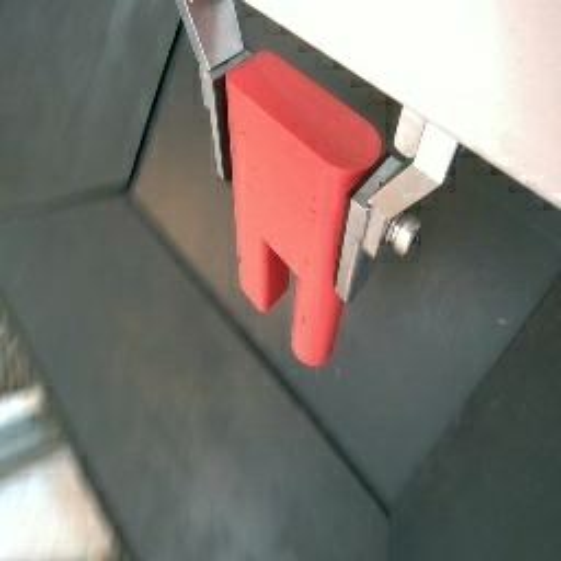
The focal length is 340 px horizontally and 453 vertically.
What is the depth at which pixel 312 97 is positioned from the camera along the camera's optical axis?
0.404 ft

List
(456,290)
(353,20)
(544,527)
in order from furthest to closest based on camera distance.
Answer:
(456,290), (544,527), (353,20)

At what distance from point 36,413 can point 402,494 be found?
455mm

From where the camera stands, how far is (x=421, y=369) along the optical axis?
0.340m

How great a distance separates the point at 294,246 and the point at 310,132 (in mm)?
38

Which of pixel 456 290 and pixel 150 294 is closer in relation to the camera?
pixel 456 290

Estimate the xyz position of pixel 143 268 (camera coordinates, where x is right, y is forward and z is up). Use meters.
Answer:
(-0.184, 0.480, 0.013)

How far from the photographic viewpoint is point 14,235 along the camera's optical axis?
0.509m

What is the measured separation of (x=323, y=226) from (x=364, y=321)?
261 millimetres

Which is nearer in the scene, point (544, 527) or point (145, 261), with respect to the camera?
point (544, 527)

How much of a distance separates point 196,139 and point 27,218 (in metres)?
0.290

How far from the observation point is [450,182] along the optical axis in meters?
0.322

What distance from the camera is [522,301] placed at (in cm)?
29.8

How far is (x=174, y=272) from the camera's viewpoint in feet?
1.567

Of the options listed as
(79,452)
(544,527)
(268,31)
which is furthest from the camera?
(268,31)

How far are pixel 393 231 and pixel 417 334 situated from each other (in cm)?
26.3

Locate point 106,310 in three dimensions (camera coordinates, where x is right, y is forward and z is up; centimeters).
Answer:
(-22.3, 45.3, -3.0)

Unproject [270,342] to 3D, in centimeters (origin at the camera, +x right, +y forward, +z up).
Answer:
(-0.4, 42.6, -5.8)

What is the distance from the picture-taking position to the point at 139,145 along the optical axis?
0.520 m

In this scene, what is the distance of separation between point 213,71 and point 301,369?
0.314m

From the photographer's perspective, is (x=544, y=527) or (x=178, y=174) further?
(x=178, y=174)

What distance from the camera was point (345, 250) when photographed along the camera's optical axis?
0.396 ft

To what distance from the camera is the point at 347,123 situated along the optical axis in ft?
0.385
